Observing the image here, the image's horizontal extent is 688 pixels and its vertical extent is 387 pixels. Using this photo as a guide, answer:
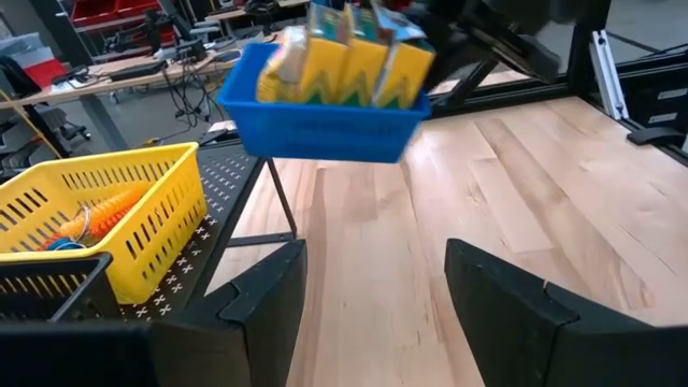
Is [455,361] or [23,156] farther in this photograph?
[23,156]

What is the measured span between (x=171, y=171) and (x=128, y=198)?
6.8 cm

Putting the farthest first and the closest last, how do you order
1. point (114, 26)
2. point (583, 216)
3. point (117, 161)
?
point (114, 26) > point (583, 216) > point (117, 161)

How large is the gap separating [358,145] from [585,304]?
221mm

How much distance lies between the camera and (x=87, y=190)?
11.39 inches

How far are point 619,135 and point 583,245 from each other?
10.02 inches

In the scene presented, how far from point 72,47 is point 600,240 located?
16.220 ft

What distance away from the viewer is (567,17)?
214 mm

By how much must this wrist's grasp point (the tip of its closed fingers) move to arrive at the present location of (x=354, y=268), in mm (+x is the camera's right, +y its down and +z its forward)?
(-2, 62, 285)

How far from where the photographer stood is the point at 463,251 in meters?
0.094

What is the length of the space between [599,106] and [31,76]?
2.693 meters

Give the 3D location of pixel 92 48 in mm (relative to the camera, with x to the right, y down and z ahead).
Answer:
(-2692, -1570, 3649)

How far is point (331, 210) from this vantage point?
491 mm

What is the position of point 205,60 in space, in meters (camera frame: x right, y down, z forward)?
(-0.756, -0.731, 1.856)

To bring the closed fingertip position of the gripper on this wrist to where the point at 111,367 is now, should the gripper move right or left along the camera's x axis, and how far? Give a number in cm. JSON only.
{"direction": "left", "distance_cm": 3.5}

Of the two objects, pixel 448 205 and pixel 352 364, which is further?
pixel 448 205

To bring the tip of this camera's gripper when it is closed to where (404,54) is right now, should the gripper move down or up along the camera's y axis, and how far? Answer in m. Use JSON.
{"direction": "up", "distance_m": 0.118}

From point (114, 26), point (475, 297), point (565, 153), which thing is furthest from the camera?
point (114, 26)

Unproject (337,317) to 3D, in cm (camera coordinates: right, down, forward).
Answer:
(-1.0, 12.0, 34.5)

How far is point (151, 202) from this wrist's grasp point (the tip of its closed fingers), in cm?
16.1

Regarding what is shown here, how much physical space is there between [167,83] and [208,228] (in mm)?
1890

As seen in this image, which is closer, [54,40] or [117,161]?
[117,161]

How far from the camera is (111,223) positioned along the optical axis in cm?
24.5

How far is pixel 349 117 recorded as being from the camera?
0.834 ft

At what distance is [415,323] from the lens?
323mm

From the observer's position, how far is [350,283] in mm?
376

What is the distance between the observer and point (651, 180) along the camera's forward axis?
0.416 metres
